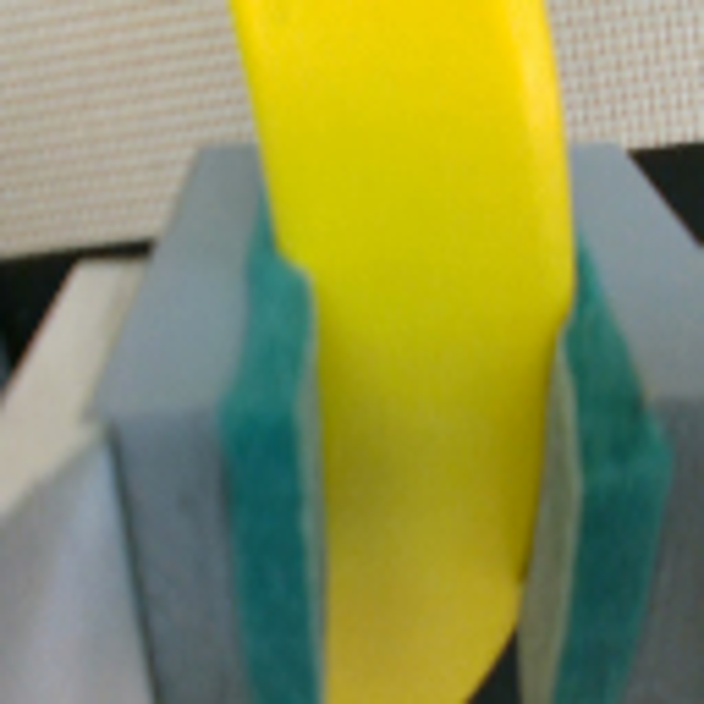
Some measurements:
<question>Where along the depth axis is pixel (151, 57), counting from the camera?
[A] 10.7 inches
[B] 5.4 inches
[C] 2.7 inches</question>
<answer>[B] 5.4 inches</answer>
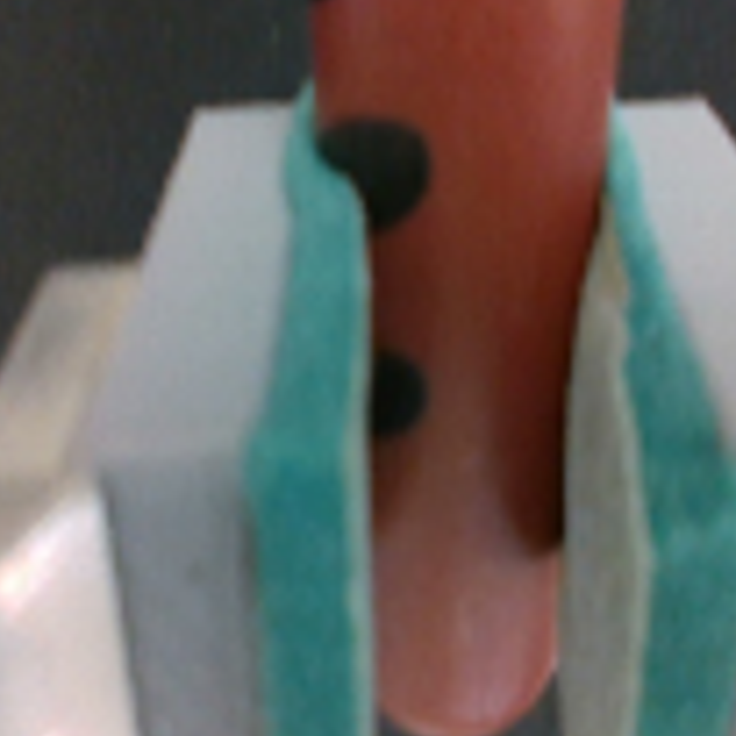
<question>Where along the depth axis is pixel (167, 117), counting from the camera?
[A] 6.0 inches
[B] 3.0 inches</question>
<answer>[A] 6.0 inches</answer>
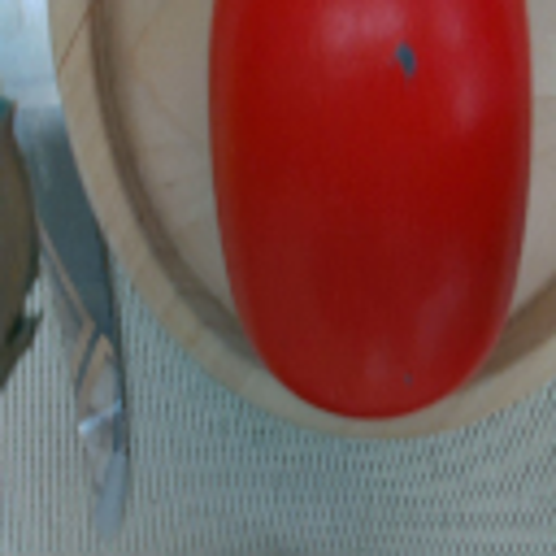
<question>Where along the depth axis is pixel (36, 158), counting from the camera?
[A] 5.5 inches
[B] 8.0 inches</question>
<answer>[A] 5.5 inches</answer>
